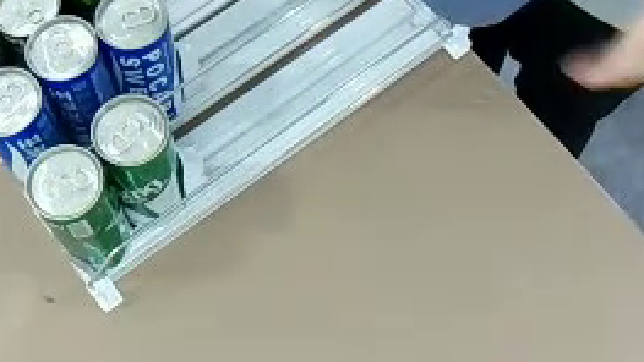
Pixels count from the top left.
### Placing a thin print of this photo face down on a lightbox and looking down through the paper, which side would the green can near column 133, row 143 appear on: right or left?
right

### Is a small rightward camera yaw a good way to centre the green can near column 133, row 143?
no

